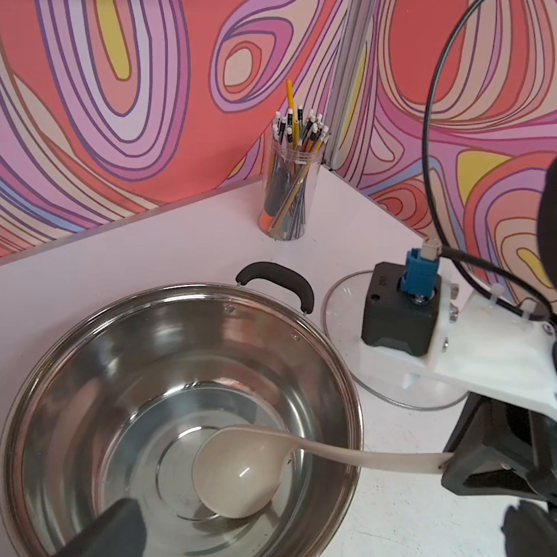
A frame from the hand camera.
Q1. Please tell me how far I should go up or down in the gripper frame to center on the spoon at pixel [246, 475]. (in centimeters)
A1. down: 20.8 cm

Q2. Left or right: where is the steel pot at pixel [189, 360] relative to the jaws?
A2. left

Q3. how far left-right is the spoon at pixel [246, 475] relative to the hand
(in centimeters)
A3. left: 7.5 cm

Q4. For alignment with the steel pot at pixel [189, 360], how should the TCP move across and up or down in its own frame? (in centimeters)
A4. left: 14.6 cm; down: 14.4 cm

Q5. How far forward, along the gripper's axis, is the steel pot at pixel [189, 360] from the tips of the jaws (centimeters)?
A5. 28.0 cm

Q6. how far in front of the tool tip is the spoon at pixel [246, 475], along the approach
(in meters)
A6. 0.193 m

